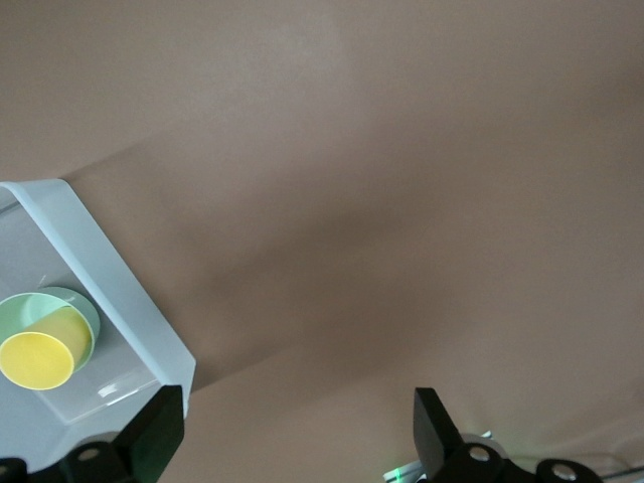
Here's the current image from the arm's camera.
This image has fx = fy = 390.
- From where the camera stands, is the point at <72, 399> or the point at <361, 101> closer?
- The point at <361, 101>.
- camera to the point at <93, 34> distance pls
No need to be exact.
- It's roughly 422 mm from the lens.
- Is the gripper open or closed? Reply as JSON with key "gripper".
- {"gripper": "open"}
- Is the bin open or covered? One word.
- Open
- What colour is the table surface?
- The table surface is brown.
- Of the mint-green bowl @ <74, 307> and the point at <478, 269>, which one is farther from the camera?
- Probably the point at <478, 269>.
